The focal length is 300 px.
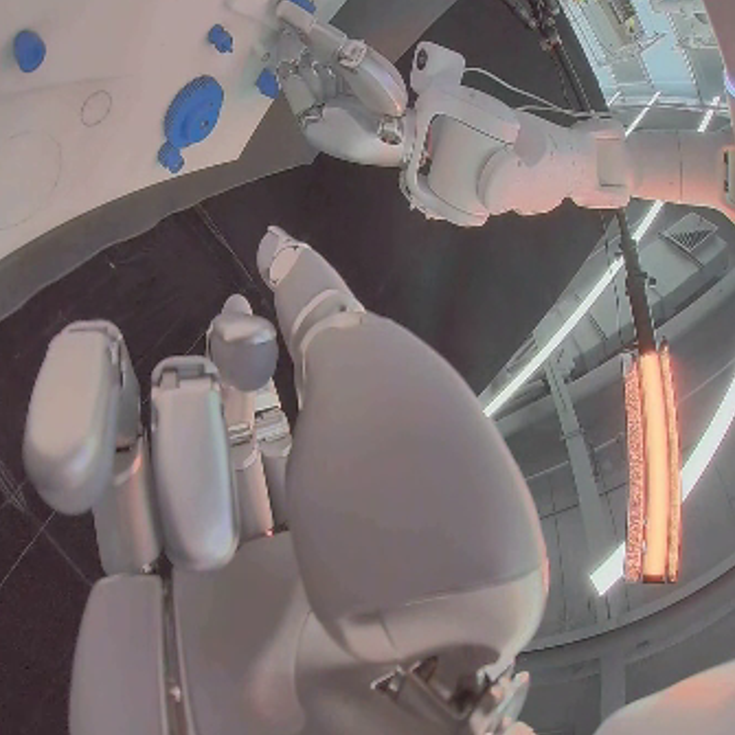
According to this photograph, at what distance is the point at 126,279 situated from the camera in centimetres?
62.2

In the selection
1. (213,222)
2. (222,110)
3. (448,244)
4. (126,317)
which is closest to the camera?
(222,110)

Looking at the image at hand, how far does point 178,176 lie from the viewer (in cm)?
27.2

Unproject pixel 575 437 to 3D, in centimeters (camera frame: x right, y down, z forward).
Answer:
(179.5, 48.5, 219.8)

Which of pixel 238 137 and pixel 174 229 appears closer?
pixel 238 137

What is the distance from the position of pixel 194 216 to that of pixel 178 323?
0.897 feet

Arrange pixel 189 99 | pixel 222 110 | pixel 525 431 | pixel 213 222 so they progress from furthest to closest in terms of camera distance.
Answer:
pixel 525 431, pixel 213 222, pixel 222 110, pixel 189 99

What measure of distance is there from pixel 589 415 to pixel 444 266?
2.309 metres

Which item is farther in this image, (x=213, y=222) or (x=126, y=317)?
(x=213, y=222)

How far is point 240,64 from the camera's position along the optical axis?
20.6cm

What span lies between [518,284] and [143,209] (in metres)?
1.340

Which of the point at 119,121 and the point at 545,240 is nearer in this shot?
the point at 119,121

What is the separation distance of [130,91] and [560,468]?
311.6cm

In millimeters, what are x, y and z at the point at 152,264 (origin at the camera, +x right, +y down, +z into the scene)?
(-610, -237, 679)

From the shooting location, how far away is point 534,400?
2984 millimetres

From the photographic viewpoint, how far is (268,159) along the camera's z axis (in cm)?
48.6

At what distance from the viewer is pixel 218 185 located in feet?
1.274

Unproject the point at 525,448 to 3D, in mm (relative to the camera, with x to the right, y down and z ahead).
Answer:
(1598, 652, 2745)

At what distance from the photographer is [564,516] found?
7.721 feet

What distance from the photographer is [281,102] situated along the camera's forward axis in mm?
340

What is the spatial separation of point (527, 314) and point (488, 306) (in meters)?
0.236

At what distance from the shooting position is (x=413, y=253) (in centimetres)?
108.8

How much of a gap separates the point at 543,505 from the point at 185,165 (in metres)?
3.114
